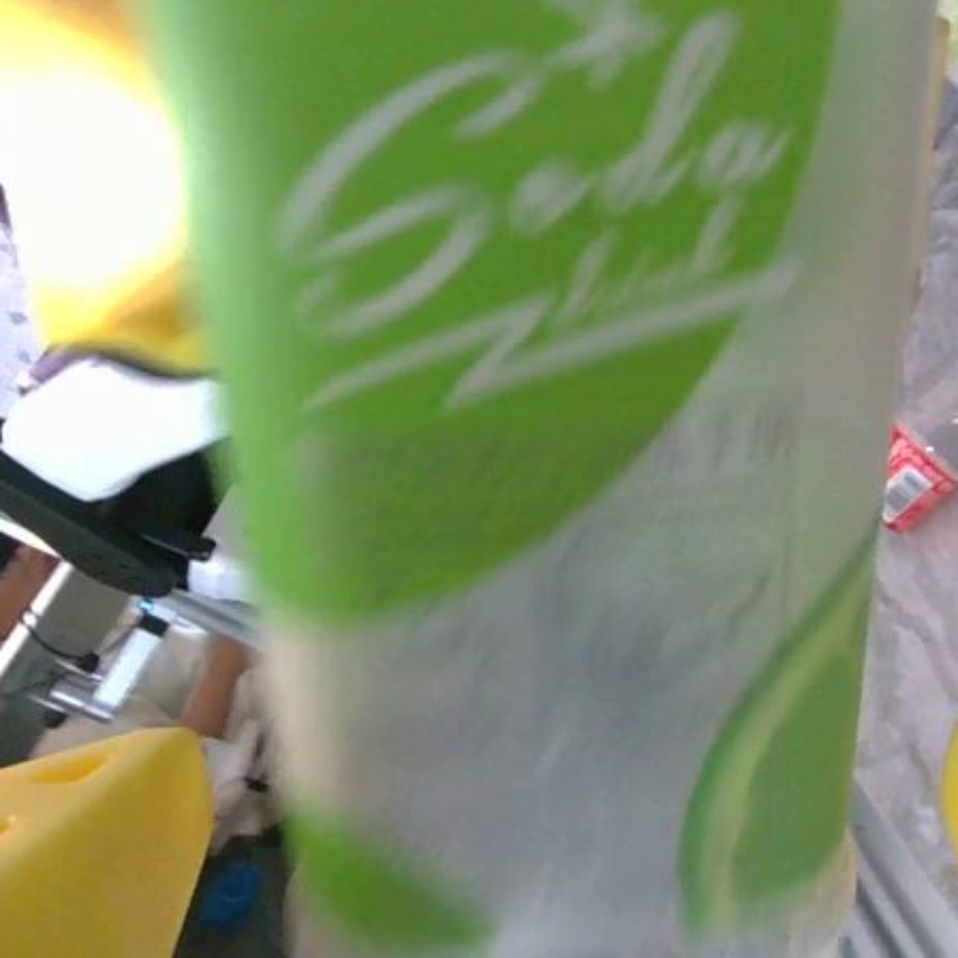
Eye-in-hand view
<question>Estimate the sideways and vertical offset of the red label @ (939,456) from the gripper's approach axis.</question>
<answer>Right: 21.6 cm, down: 13.9 cm.</answer>
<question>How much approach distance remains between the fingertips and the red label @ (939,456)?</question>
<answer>Approx. 36.2 cm.</answer>
